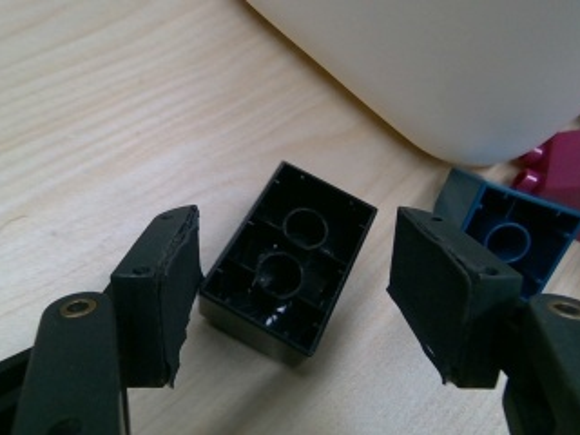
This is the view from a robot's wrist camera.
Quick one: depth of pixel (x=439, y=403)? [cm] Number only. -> 11.6
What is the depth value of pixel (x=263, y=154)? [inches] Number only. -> 5.8
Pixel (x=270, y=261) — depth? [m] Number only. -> 0.091
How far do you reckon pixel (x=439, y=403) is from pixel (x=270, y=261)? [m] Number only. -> 0.069
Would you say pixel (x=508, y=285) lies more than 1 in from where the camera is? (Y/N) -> Y
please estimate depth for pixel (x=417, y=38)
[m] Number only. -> 0.124
